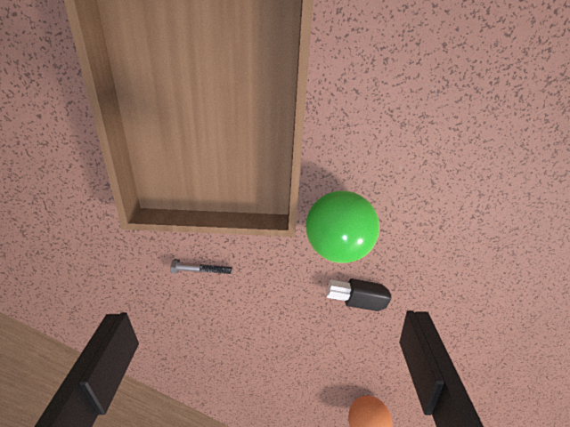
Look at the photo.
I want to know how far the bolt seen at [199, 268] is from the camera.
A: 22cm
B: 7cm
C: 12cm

A

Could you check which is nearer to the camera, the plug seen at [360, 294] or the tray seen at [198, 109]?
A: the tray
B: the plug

A

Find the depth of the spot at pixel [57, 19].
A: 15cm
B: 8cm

A

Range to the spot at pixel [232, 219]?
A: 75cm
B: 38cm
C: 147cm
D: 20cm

D

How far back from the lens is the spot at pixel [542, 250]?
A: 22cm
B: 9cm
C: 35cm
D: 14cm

A

